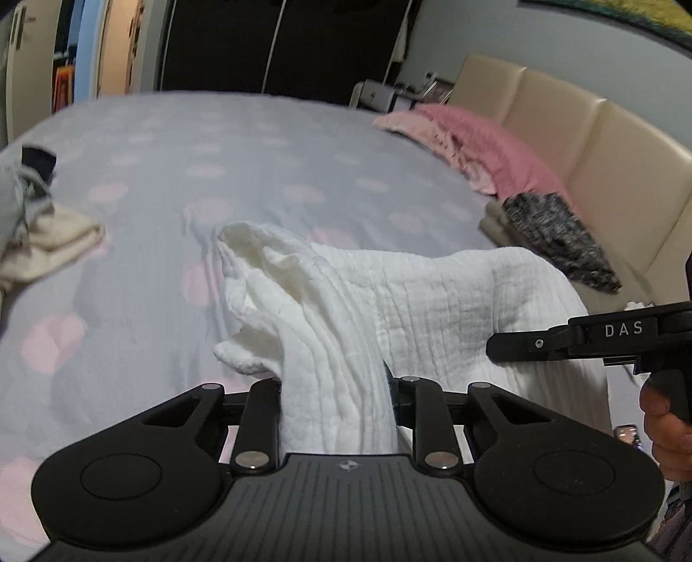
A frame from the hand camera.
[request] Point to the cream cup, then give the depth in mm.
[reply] I don't see any cream cup in this image.
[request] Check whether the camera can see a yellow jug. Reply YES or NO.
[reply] NO
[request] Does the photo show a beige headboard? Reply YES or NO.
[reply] YES
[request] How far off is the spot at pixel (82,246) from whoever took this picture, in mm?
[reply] Approximately 276 mm
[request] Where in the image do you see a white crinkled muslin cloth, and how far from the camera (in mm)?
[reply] (433,298), 170 mm
